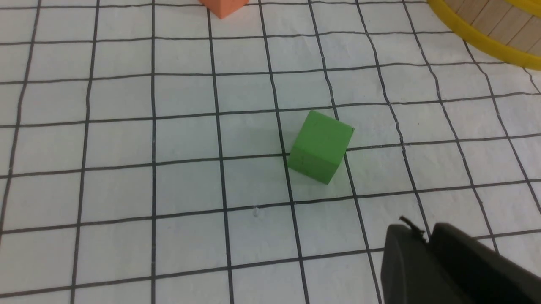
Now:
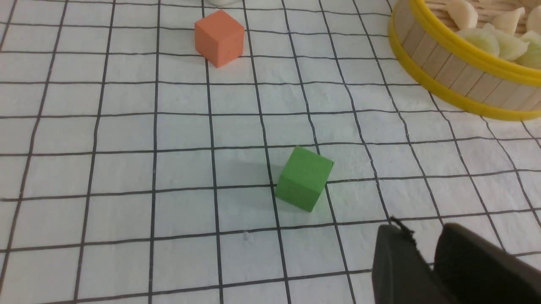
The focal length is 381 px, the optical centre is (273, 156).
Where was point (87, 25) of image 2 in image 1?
out of view
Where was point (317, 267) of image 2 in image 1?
[335, 245]
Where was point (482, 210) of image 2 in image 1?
[522, 177]
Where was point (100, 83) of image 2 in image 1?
[91, 42]
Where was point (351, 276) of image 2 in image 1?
[373, 254]
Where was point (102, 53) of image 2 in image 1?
[92, 6]
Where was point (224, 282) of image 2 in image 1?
[233, 263]
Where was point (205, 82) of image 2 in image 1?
[207, 37]
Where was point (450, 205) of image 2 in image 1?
[485, 172]
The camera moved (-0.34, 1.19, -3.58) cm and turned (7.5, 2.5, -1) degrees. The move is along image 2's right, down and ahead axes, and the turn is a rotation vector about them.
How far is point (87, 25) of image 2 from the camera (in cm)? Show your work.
Match in image 1: out of view, so can't triangulate
Depth by eye ≈ 40.3 cm
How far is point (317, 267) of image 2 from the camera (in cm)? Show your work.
Match in image 1: (335, 245)
Lens distortion: small
With the camera's turn undone = (335, 245) rotated by (-7.5, -2.5, 1) degrees = (318, 300)
Shift in y = 300 - 267 = 33 px
Pixels from centre = 300 - 156 = 144 px
Depth = (focal length · move down - pixels from centre · move ahead) / shift = (381 · 1.19 - 144 · (-3.58)) / 33 = (453.39 - (-515.52)) / 33 = 968.91 / 33 = 29.4 cm
